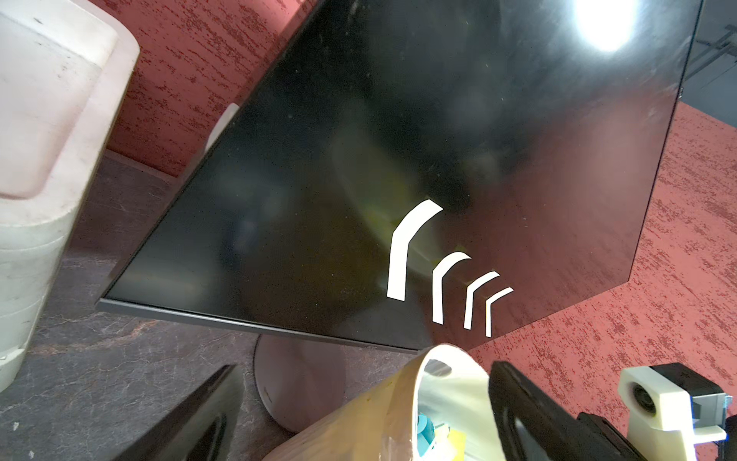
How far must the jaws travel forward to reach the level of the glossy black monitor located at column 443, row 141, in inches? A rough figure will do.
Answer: 3
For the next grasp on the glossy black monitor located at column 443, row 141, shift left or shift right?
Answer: right
